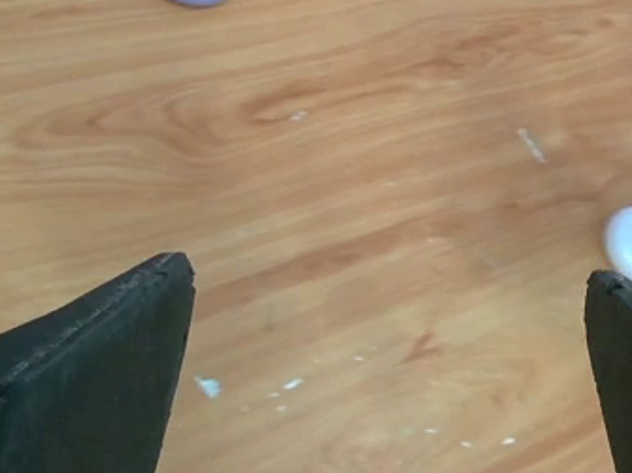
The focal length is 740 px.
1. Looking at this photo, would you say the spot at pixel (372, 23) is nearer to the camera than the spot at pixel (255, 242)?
No
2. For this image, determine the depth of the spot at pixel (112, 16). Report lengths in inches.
Around 16.3 inches
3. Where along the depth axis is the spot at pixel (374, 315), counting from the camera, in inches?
Around 16.0 inches
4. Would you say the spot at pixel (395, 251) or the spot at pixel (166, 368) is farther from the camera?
The spot at pixel (395, 251)
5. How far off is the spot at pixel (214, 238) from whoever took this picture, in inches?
Around 15.5 inches
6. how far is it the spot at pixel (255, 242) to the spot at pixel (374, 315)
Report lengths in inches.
Around 3.0 inches
